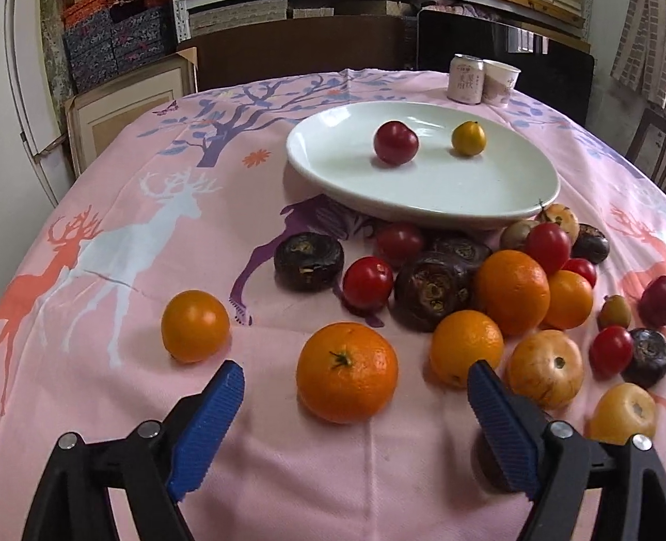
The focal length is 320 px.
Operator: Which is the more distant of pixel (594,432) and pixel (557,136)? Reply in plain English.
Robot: My answer is pixel (557,136).
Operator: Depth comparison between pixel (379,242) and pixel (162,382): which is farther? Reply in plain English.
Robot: Probably pixel (379,242).
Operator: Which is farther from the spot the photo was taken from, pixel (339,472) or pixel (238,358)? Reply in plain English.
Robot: Pixel (238,358) is the more distant one.
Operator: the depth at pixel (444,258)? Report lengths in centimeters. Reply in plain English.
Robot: Looks like 16 cm.
